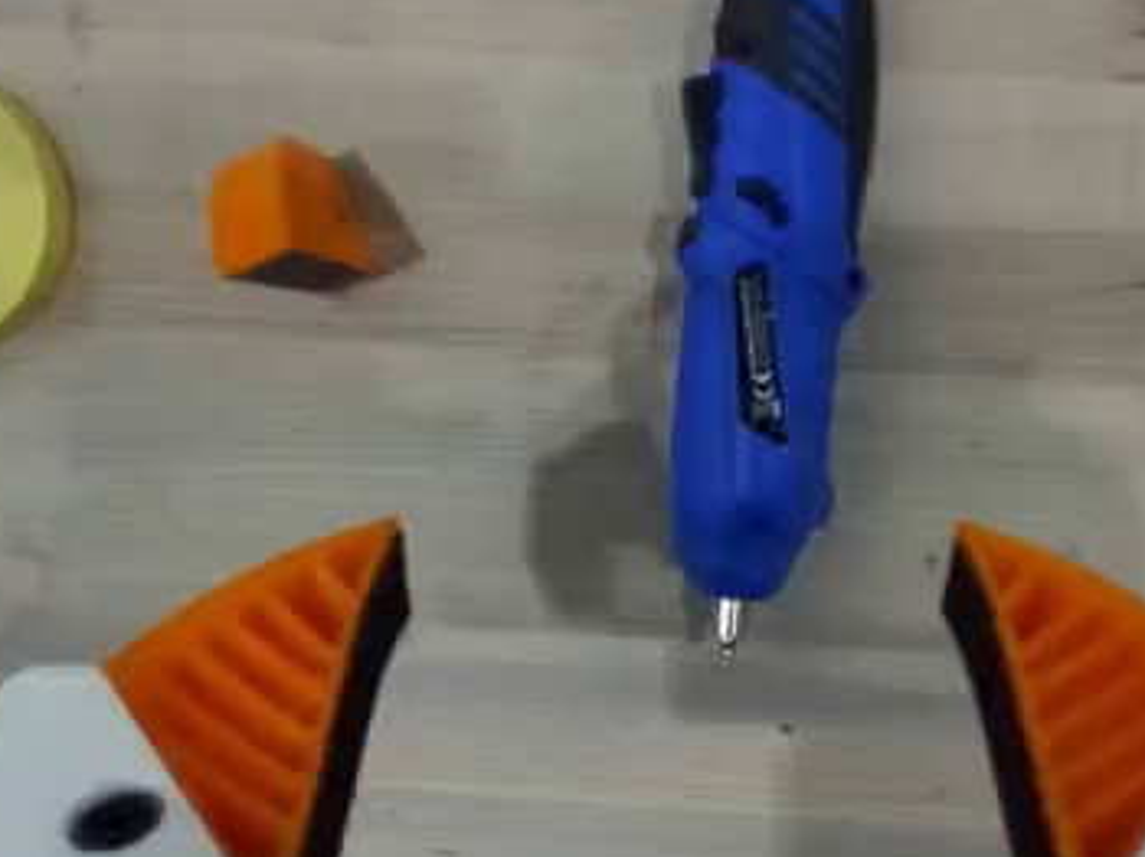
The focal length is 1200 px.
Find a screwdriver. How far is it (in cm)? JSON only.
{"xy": [770, 269], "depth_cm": 33.1}
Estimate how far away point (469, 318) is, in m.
0.377
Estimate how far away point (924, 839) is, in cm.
39.1
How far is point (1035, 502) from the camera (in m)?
0.378
